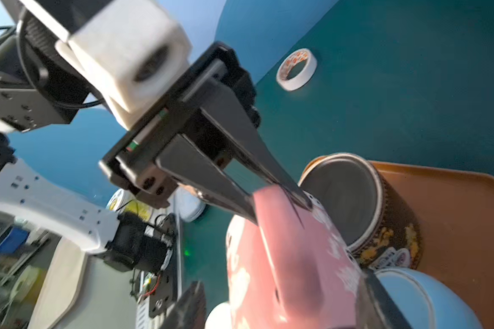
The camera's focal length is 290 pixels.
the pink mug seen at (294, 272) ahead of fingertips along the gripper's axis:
0.5in
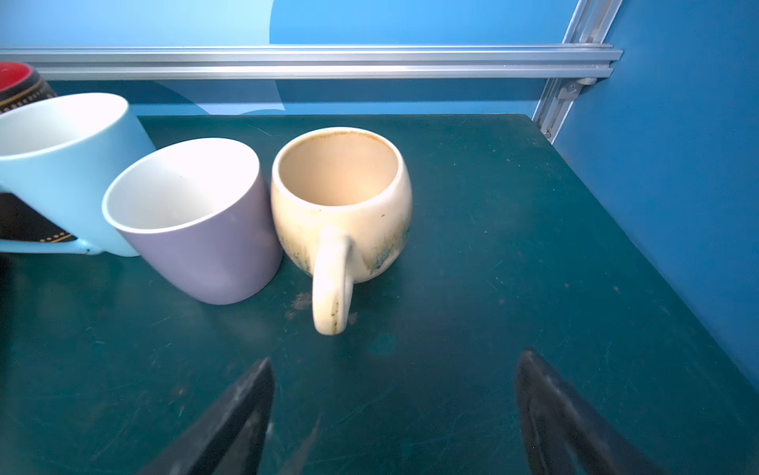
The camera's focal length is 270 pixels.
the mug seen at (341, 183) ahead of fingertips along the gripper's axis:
5.3in
